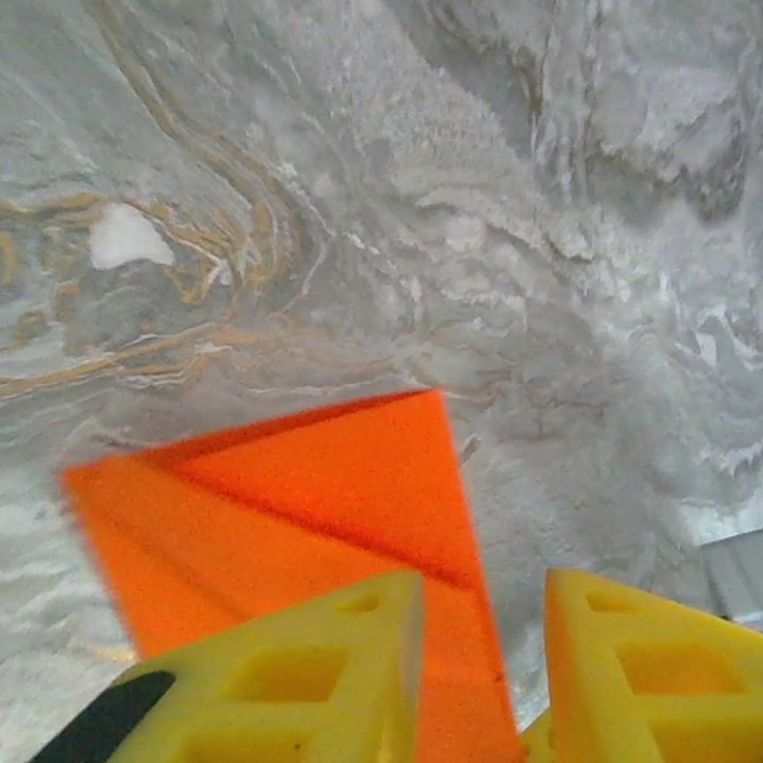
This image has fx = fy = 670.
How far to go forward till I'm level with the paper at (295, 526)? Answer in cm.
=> Roughly 5.8 centimeters
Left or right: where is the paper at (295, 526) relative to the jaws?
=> Left
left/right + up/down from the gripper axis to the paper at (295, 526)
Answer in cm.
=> Left: 4.5 centimeters and down: 3.5 centimeters
